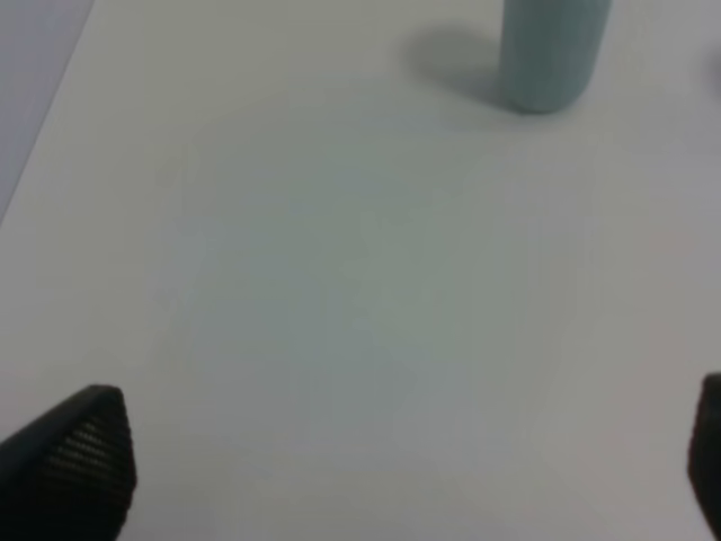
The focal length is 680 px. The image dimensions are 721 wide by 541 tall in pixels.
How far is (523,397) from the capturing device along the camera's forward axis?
1.113 ft

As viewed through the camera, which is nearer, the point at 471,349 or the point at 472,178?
the point at 471,349

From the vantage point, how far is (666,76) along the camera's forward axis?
0.480 metres

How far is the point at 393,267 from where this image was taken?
1.302ft

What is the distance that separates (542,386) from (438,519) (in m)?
0.085

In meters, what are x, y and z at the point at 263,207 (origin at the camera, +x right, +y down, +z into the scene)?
(-0.061, -0.037, 0.437)

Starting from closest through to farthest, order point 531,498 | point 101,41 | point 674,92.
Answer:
point 531,498
point 674,92
point 101,41

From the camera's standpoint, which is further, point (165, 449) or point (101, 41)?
point (101, 41)

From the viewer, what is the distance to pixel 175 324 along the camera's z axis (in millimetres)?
386

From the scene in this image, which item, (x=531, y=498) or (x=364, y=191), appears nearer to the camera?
(x=531, y=498)

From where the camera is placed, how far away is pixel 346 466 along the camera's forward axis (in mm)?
325

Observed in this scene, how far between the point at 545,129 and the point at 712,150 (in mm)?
102

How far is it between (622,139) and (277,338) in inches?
10.11

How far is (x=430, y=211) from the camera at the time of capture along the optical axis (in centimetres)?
42.2

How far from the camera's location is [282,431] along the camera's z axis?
33.9cm

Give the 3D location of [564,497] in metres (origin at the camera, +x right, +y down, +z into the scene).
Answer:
(0.091, 0.103, 0.307)

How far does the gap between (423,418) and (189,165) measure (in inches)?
9.58

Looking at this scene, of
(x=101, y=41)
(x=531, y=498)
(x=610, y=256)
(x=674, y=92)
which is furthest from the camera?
(x=101, y=41)

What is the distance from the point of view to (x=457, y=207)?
1.383ft

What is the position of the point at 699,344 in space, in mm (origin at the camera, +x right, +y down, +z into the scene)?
(171, 40, 348)

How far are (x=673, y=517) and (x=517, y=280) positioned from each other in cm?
14.0

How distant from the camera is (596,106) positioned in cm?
46.7

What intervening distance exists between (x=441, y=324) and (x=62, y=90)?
359 millimetres
